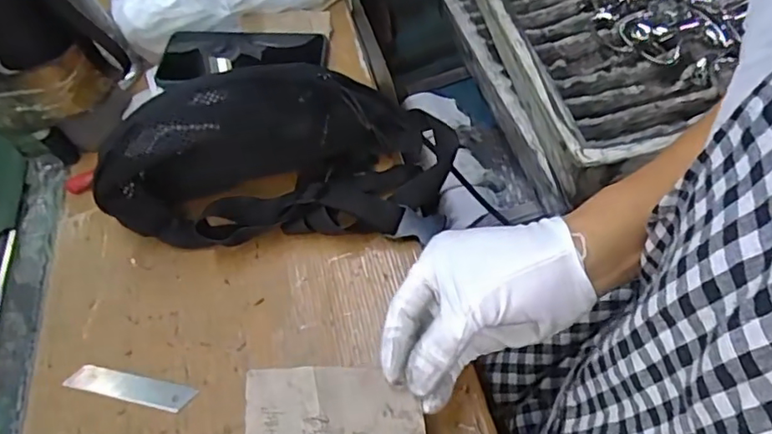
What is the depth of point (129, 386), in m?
0.41
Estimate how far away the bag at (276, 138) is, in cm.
46.8
